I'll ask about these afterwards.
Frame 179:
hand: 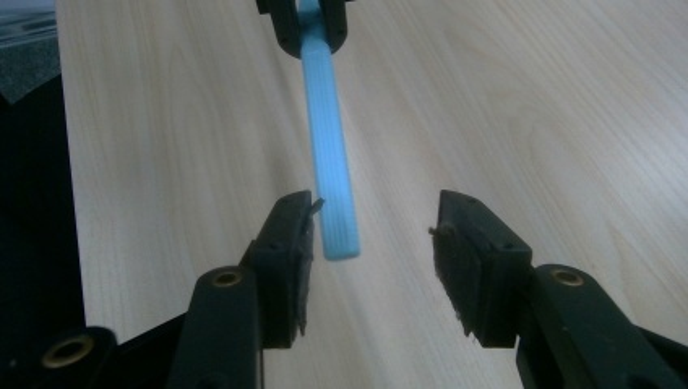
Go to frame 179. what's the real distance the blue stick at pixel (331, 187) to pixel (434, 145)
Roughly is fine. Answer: 10 cm.
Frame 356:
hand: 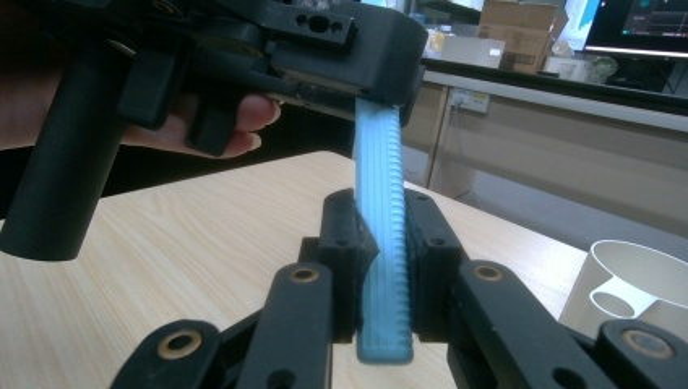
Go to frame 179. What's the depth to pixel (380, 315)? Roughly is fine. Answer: 16 cm.
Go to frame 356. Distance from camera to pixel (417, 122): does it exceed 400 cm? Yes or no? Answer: No.
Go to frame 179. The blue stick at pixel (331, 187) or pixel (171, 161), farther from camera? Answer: Pixel (171, 161).
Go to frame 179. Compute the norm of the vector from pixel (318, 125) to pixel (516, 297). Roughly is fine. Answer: 9 cm.
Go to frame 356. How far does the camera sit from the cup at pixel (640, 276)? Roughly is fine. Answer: 26 cm.
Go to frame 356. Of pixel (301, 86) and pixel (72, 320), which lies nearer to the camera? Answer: Pixel (301, 86).
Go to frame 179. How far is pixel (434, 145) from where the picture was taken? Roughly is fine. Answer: 20 cm.
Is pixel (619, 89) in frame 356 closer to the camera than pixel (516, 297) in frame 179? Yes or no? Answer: No.
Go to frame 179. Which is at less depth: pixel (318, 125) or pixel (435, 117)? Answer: Pixel (318, 125).
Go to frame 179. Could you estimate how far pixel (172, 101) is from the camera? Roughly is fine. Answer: 21 cm.
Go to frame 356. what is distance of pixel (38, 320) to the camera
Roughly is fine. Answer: 26 cm.
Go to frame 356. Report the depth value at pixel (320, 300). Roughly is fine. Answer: 6 cm.
